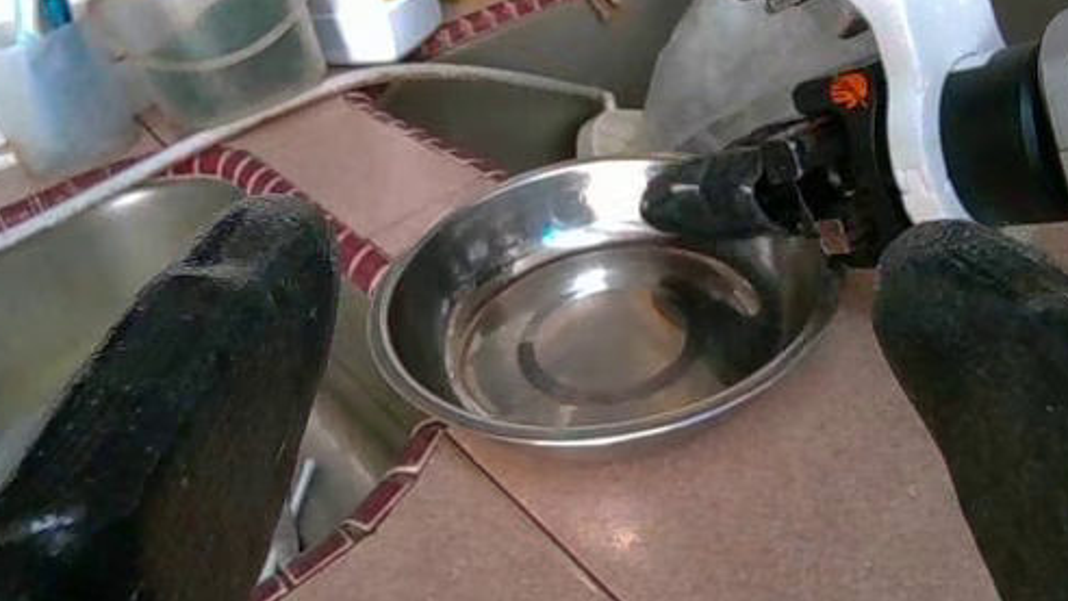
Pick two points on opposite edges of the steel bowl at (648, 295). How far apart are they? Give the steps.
Physical span ~ 14.2 cm
Edges: (375, 348), (823, 262)
Span in the image = sqrt((823 - 375)**2 + (348 - 262)**2) = 456 px
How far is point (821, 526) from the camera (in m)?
0.21
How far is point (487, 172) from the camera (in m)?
0.41
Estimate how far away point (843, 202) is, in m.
0.25
